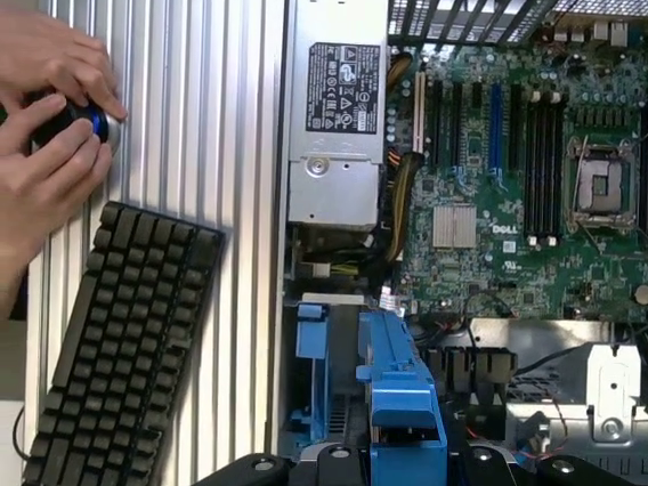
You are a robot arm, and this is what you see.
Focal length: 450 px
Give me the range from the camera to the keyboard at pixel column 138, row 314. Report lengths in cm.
44.4 cm
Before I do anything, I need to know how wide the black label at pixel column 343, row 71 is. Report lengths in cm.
4.9 cm
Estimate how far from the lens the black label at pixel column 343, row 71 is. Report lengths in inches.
12.6 in
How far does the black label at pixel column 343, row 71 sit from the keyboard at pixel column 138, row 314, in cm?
31.1 cm
